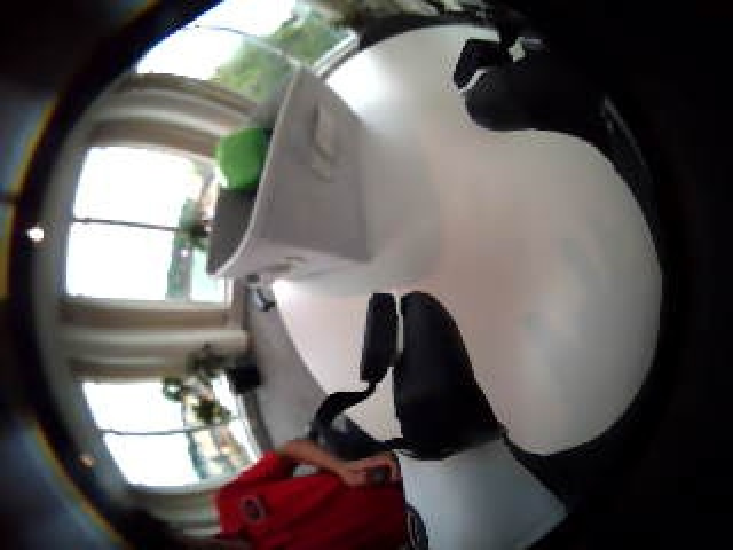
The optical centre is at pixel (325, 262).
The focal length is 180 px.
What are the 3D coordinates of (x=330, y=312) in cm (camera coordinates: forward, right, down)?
(25.5, 0.8, 7.2)

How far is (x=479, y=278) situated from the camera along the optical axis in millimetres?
133

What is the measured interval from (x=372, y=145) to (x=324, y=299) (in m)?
0.250

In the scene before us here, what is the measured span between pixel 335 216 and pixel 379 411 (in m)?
0.252

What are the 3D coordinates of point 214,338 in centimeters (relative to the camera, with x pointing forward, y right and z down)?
(155.2, -115.7, 77.4)

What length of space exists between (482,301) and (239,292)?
85.85 inches

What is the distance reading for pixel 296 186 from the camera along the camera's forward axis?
152mm

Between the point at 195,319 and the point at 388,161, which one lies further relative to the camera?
the point at 195,319

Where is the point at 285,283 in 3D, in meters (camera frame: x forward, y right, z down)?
(0.341, -0.079, 0.038)

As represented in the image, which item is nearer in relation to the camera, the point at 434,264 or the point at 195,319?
the point at 434,264

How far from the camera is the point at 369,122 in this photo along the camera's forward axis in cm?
24.3

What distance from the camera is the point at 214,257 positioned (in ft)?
0.898

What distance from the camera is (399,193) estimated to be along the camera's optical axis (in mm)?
200

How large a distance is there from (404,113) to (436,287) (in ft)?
0.840

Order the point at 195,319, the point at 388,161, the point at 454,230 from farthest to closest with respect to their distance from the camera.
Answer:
1. the point at 195,319
2. the point at 388,161
3. the point at 454,230

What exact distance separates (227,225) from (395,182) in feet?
0.948

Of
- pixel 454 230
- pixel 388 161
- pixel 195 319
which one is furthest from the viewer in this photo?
pixel 195 319

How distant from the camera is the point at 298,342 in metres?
0.298

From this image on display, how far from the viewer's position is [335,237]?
0.185m

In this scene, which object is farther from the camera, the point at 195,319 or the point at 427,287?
the point at 195,319

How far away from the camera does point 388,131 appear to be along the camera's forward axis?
21.7 cm

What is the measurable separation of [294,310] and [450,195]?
293mm

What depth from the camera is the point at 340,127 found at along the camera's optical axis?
0.219m
